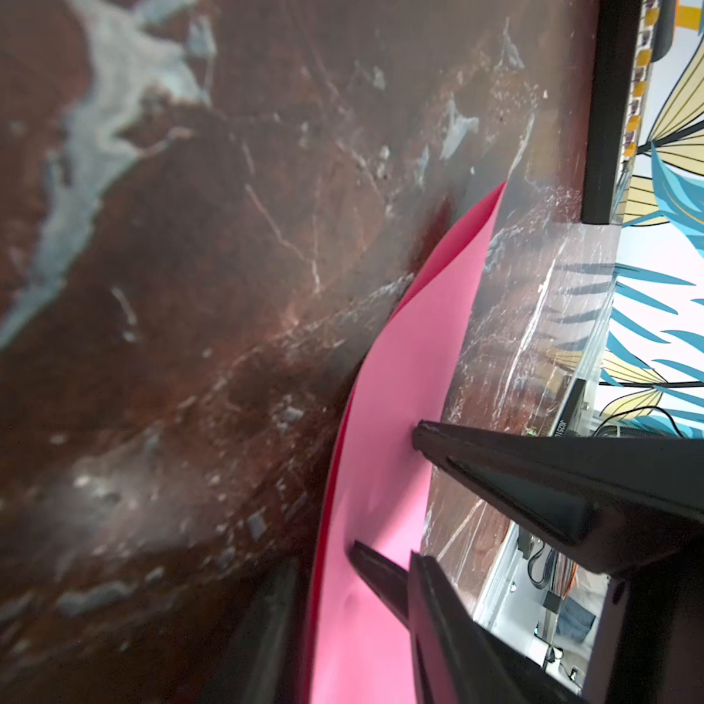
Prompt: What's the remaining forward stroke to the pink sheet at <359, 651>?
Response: 10 millimeters.

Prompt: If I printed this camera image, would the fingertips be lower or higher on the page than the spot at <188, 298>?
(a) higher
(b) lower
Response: (b)

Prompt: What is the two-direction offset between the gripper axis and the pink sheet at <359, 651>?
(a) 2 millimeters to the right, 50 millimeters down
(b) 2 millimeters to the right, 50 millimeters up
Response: (a)

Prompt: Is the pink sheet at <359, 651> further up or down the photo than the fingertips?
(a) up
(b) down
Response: (b)

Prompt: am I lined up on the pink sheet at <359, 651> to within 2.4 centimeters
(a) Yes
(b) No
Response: (b)

